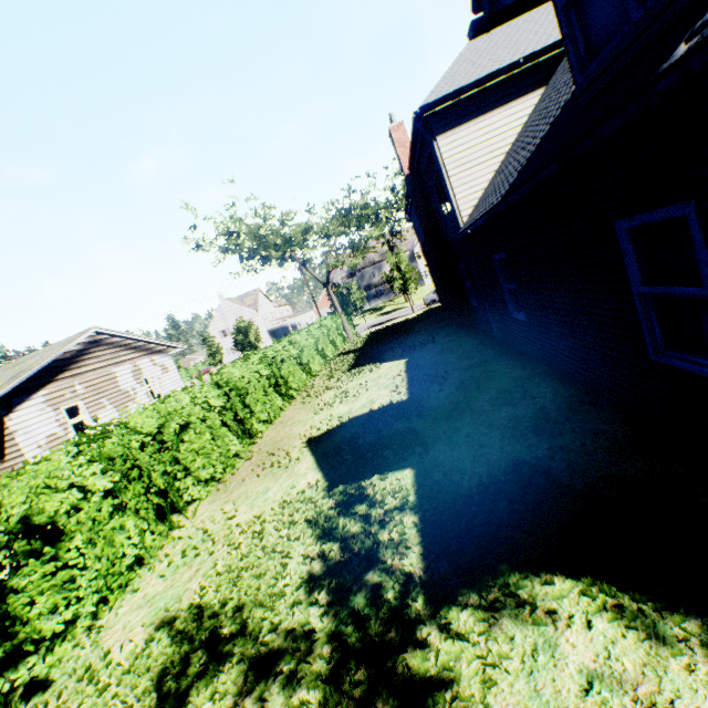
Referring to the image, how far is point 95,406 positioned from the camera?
1692 cm

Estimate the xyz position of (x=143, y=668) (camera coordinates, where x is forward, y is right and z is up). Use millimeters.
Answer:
(3854, -2294, -3426)

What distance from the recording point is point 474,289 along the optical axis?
483 inches

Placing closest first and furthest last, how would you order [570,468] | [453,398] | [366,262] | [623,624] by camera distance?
[623,624], [570,468], [453,398], [366,262]

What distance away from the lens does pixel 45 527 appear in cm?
512

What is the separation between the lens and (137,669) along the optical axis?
3.91 meters

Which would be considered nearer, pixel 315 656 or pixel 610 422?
pixel 315 656

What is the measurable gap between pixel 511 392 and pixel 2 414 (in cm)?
1752

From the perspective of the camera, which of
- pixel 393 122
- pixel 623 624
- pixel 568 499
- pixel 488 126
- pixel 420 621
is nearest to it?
pixel 623 624

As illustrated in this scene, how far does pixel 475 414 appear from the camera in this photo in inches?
265

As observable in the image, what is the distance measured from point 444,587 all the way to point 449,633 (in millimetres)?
557

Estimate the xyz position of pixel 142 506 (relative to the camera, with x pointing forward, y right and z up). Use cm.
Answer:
(673, -403, -289)

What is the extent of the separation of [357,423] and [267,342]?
59.8m

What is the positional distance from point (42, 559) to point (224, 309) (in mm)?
65165

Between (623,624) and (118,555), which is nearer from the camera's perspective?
(623,624)

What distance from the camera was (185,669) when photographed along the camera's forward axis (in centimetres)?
368

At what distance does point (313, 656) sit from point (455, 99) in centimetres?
1178

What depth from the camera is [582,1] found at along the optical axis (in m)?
3.76

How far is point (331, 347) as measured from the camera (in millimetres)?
23094

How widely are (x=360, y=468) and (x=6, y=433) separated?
14987 millimetres

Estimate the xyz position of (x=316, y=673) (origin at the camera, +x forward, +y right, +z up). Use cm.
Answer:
(305, -32, -275)

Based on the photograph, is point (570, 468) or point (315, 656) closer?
point (315, 656)

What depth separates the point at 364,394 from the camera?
11.4 meters
